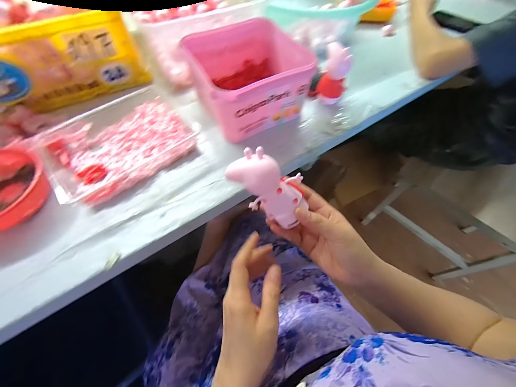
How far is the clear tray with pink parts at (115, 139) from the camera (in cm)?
39.4
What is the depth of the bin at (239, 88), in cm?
43.2
